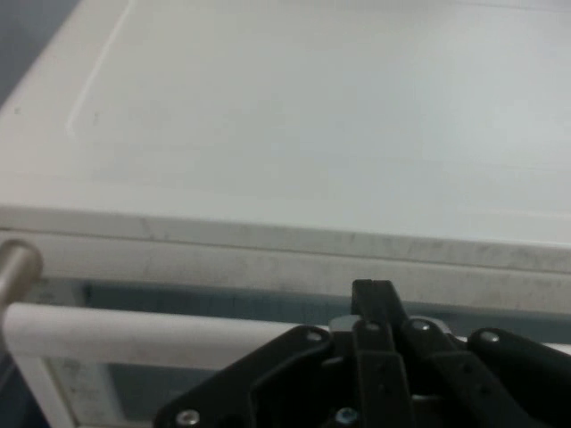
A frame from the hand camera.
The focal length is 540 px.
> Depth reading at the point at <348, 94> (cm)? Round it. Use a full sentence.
The point at <348, 94> is at a depth of 32 centimetres.
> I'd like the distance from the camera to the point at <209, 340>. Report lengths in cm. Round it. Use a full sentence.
Relative to the camera, the point at <209, 340> sits at a depth of 22 centimetres.
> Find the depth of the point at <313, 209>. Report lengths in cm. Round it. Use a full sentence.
The z-distance from the camera to the point at <313, 209> is 25 centimetres.
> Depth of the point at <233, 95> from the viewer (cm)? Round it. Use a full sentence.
Seen from the camera, the point at <233, 95> lies at a depth of 31 centimetres.
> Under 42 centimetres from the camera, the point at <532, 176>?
yes
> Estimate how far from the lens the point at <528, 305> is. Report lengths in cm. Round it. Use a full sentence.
From the lens, the point at <528, 305> is about 27 centimetres away.
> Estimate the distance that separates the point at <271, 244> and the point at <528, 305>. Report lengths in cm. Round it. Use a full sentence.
The straight-line distance between the point at <271, 244> and the point at <528, 305> is 13 centimetres.
